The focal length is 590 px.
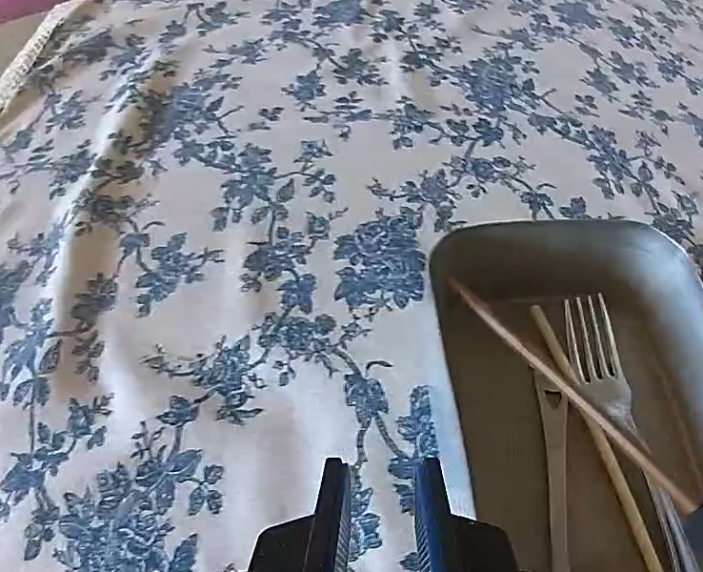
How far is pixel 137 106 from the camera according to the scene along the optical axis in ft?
1.322

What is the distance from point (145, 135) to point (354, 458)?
27.5 cm

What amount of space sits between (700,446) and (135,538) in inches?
9.89

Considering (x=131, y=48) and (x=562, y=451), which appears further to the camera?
(x=131, y=48)

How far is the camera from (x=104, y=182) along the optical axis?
1.152ft

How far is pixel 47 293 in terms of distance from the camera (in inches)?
11.70

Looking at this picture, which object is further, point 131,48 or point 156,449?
point 131,48

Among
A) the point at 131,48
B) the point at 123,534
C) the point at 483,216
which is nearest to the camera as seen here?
the point at 123,534

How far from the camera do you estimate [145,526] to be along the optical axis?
219mm

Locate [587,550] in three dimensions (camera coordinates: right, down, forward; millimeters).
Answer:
(94, 105, 204)

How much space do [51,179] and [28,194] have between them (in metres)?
0.020

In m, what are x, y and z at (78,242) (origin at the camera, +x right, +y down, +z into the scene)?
(-0.160, -0.027, 0.317)

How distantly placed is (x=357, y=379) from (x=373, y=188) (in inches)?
5.09

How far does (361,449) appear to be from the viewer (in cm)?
23.7

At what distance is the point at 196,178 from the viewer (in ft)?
1.157

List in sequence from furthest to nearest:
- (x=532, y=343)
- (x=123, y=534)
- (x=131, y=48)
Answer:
(x=131, y=48), (x=532, y=343), (x=123, y=534)

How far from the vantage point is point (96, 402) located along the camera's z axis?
256 millimetres

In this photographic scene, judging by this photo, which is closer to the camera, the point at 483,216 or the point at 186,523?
the point at 186,523

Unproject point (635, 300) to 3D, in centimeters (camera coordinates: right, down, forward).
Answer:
(14.3, 0.6, 27.0)

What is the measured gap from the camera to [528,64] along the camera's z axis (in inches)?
17.22

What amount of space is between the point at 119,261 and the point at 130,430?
0.108m

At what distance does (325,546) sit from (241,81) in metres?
0.397

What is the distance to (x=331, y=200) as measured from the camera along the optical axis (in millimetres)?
336
